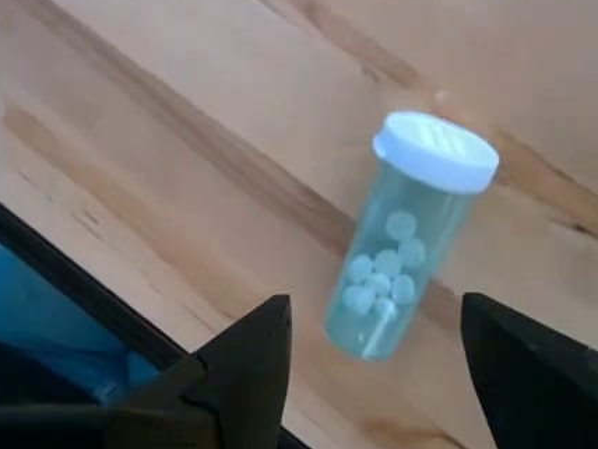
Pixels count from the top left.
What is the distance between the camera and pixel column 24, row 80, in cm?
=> ~16.9 cm
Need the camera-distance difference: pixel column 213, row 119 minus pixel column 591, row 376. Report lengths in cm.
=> ~7.8 cm
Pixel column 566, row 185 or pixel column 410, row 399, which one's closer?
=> pixel column 566, row 185
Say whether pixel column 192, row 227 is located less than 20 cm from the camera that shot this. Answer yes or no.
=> yes
